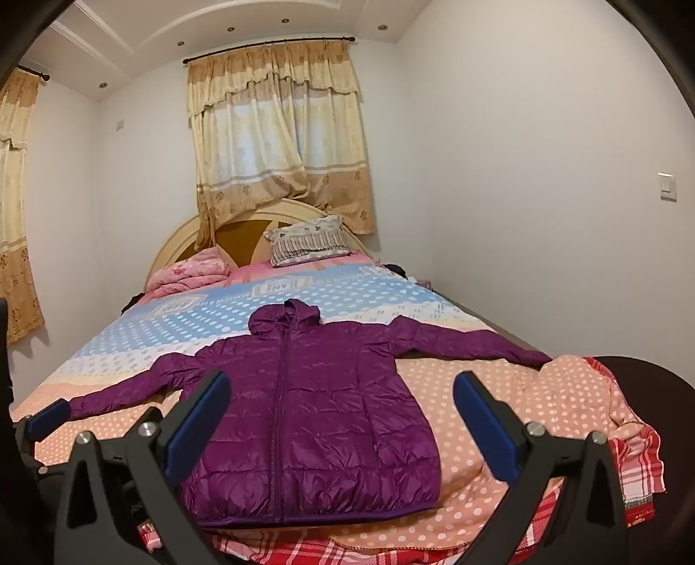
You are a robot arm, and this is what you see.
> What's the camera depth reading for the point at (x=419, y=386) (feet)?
1.4ft
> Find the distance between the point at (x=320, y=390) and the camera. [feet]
1.4ft
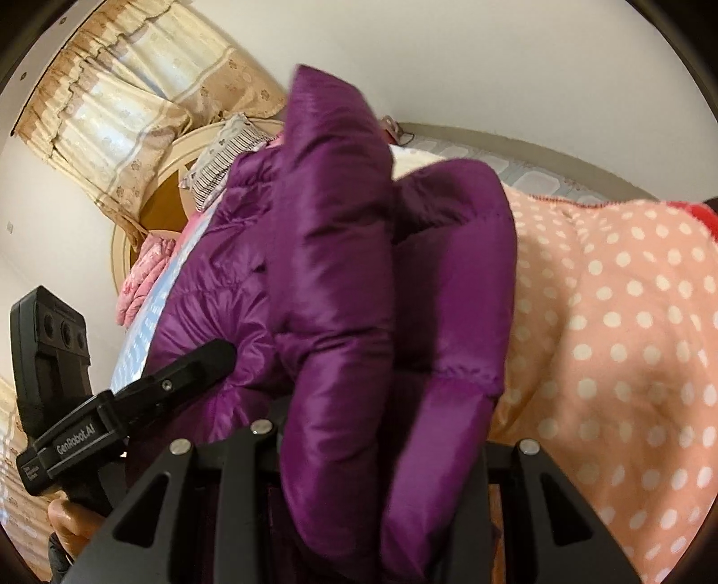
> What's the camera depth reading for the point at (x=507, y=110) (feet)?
2.5ft
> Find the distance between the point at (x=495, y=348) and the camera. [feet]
0.2ft
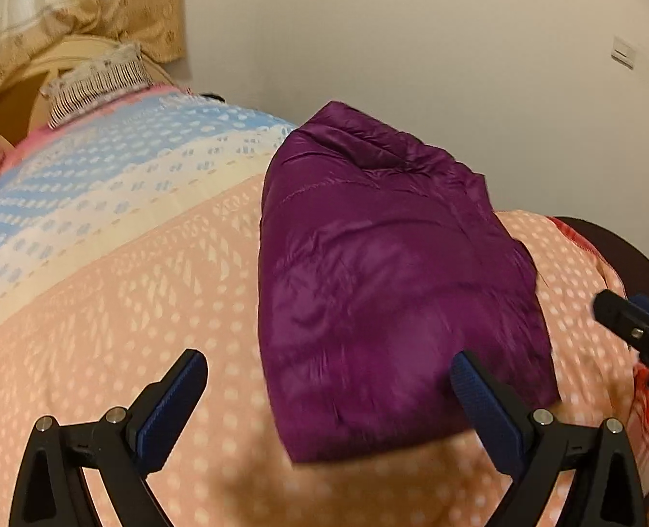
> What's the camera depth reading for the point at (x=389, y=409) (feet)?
0.4ft
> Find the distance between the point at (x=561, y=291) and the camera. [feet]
0.7ft
